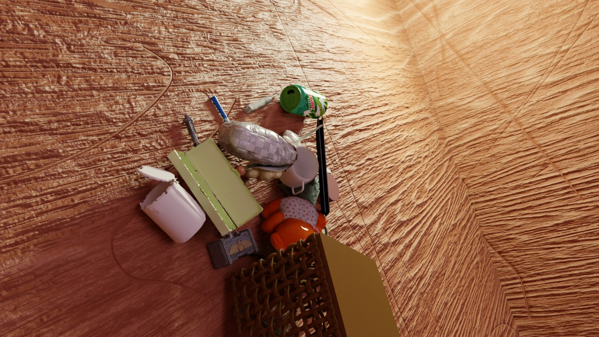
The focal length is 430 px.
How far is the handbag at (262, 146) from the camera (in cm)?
97.6
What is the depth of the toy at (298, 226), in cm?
98.3
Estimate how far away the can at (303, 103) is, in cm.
126.6
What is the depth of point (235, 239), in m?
0.87
